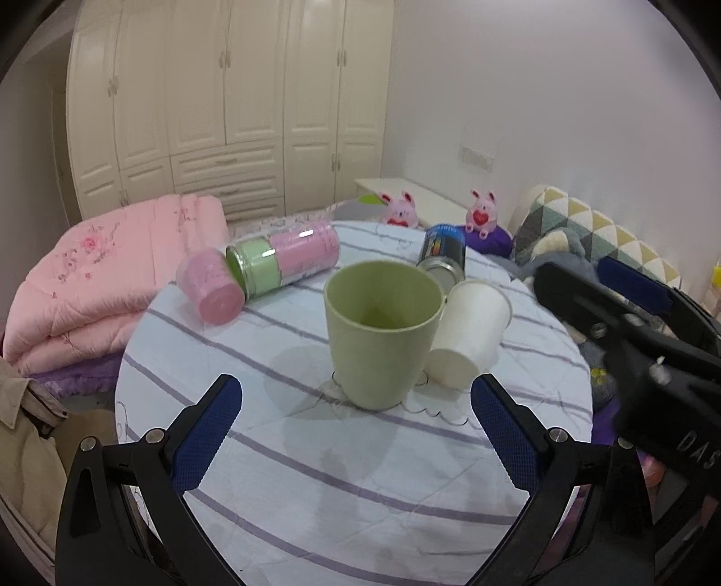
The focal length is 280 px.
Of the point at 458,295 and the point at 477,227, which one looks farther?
the point at 477,227

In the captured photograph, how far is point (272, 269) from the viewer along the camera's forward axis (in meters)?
0.301

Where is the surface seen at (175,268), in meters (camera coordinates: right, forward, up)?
(-0.525, 0.691, 0.083)

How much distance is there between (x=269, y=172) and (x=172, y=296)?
171.4cm

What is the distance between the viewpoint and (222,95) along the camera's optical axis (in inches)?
49.98

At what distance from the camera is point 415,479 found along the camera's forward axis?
16.7 cm

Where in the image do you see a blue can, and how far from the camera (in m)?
(444, 252), 0.317 m

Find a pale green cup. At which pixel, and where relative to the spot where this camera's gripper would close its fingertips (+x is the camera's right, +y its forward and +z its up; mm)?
(379, 333), offset (13, 20, 15)

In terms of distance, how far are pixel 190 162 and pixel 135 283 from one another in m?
1.283

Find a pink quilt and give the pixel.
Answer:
[104, 279]

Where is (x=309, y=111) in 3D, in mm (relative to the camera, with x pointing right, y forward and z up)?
(-311, 1594, 1281)

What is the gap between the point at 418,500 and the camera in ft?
0.501

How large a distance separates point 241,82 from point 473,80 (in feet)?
4.550

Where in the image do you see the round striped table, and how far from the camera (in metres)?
(315, 473), 0.168 metres

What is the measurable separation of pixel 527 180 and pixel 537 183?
5.6cm

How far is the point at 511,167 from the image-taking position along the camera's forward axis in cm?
105.8

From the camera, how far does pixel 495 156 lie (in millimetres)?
1123

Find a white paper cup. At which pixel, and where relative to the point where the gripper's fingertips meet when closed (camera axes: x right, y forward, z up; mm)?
(468, 333), offset (95, 87, 5)

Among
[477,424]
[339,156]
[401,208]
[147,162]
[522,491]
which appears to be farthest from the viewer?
[339,156]

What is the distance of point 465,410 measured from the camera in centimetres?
21.5

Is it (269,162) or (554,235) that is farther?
(269,162)

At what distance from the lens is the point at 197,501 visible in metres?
0.133
